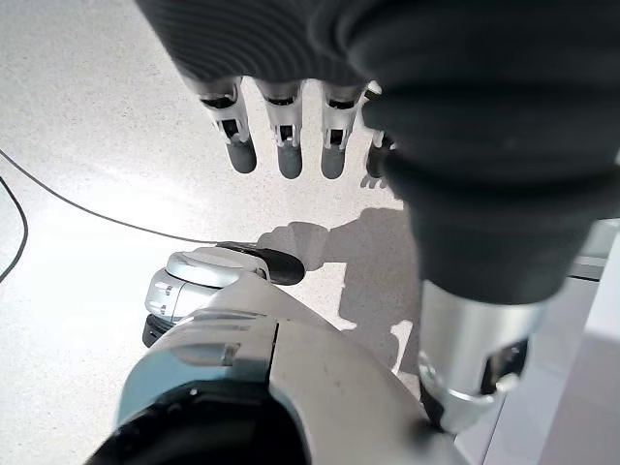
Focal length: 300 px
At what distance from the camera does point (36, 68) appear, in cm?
Close to 54.3 cm.
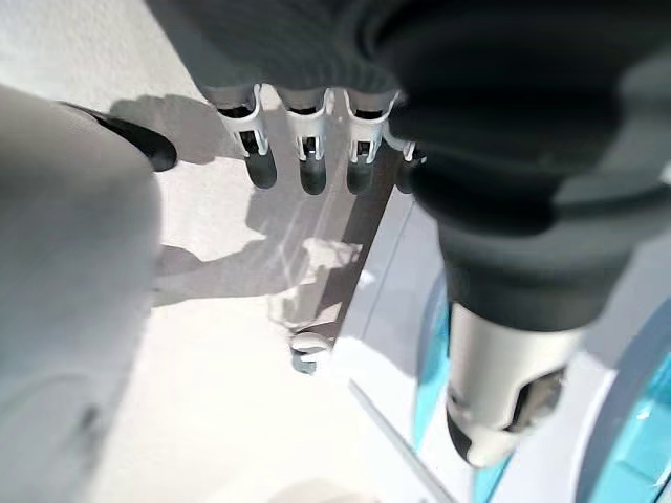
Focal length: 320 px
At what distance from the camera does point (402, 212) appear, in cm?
Close to 61.8 cm.
